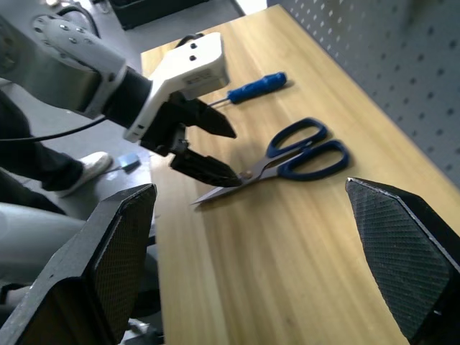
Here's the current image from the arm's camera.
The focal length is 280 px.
How long is the handle @ (x=307, y=122) physically in inches? Roughly is fine. Answer in a sentence.
The true length of the handle @ (x=307, y=122), not its pixel size, is 3 in.
